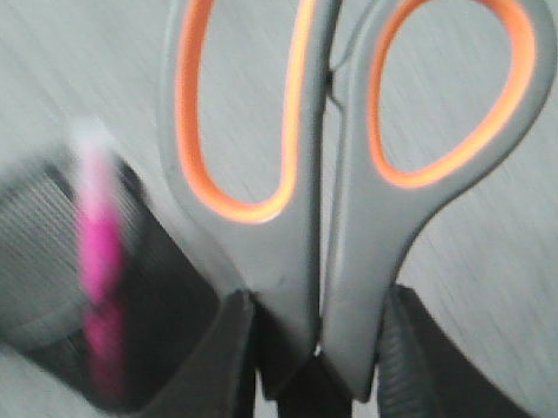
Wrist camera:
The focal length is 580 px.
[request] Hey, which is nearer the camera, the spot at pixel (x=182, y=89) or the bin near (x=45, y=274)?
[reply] The nearer one is the spot at pixel (x=182, y=89).
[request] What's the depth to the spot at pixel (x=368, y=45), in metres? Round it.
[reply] 0.12 m or so.
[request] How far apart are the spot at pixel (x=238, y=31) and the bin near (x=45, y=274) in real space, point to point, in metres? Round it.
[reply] It's about 0.29 m.
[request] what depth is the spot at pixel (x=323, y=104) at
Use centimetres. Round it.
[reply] Estimated at 12 cm.
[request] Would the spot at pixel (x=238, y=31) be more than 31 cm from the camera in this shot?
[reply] yes
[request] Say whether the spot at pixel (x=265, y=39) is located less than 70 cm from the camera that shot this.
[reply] yes
